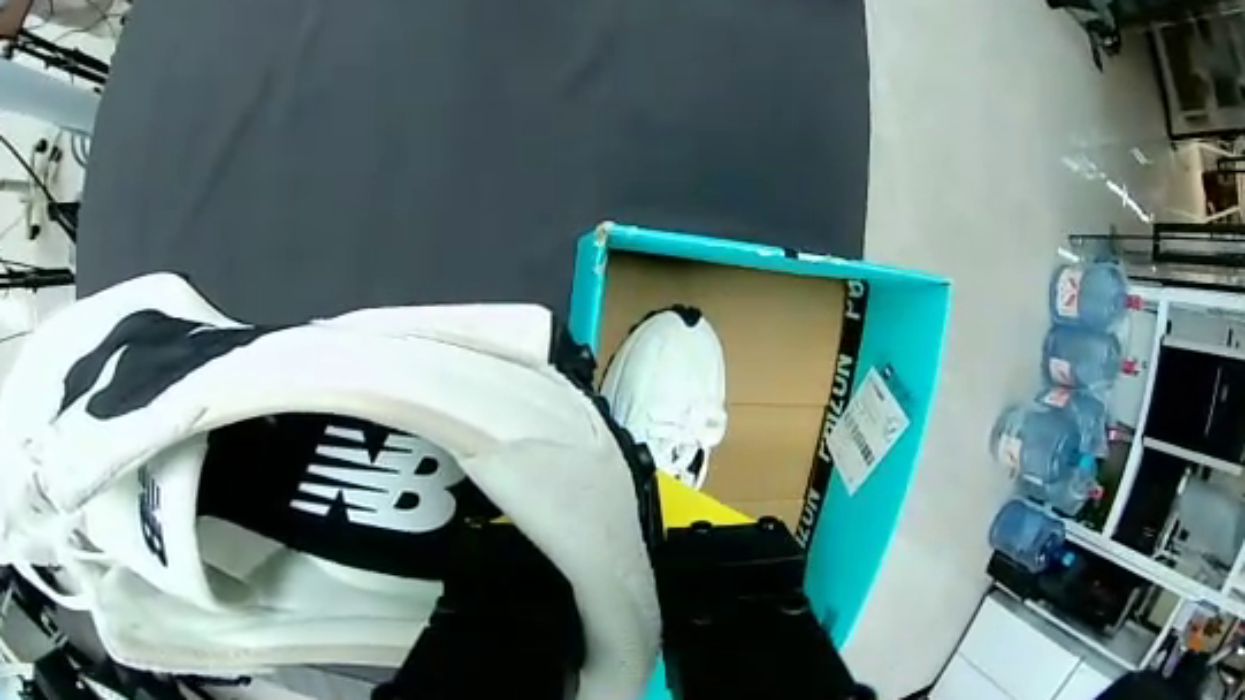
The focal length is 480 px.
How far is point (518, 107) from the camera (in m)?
0.409
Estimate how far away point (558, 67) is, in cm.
41.2
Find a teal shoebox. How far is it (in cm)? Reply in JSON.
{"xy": [825, 335], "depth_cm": 47.5}
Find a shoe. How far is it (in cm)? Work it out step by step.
Location: (666, 376)
Edges: (628, 334), (721, 436)
Size in the image = sqrt((721 - 628)^2 + (436 - 334)^2) = 138 px
Physical size ≈ 11.3 cm
Distance from the camera = focal length * physical size / size in the image = 480 * 11.3 / 138 = 39.3 cm
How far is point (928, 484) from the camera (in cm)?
150.5
